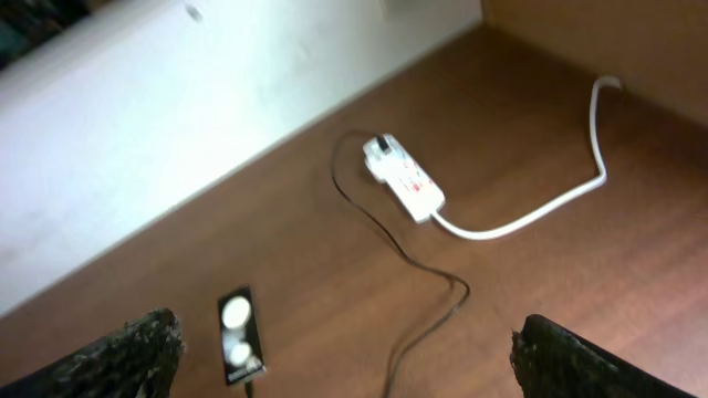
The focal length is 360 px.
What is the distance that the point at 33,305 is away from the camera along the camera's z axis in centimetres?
86.0

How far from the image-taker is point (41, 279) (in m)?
0.871

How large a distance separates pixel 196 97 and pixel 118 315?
0.483 metres

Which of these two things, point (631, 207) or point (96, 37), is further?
point (96, 37)

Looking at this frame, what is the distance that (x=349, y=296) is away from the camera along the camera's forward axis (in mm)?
587

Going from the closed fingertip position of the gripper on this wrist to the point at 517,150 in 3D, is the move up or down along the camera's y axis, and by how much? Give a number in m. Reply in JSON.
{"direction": "up", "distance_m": 0.119}

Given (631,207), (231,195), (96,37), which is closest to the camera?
(631,207)

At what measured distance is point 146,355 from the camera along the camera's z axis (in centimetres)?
8.0

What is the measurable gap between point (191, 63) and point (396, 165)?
0.447 meters

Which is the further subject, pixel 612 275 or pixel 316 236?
pixel 316 236

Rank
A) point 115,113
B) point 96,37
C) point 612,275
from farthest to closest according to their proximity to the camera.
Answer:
point 115,113, point 96,37, point 612,275

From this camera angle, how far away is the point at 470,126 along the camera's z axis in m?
0.709

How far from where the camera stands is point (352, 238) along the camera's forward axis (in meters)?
0.652

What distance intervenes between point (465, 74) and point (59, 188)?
2.991ft

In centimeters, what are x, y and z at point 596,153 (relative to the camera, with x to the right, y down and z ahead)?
(40.2, -7.3, 58.3)

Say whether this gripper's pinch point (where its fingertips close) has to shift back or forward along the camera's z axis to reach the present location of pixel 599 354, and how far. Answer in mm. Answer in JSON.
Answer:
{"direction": "back", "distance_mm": 26}

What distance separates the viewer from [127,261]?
2.739 feet

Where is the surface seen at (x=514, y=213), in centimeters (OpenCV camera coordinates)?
(26.3, 2.6, 57.4)

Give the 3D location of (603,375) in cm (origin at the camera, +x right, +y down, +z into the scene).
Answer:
(4.6, 3.2, 6.5)

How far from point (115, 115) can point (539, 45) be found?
889 millimetres

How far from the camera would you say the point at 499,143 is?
0.663 meters

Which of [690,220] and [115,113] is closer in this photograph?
[690,220]

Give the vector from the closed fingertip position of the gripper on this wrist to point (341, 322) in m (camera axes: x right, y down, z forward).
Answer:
(-0.015, 0.162, 0.472)

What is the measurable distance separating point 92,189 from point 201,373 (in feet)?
1.580

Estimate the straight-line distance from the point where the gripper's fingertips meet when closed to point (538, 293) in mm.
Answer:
489

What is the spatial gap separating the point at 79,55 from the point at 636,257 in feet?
3.067

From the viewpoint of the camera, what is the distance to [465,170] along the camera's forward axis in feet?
2.147
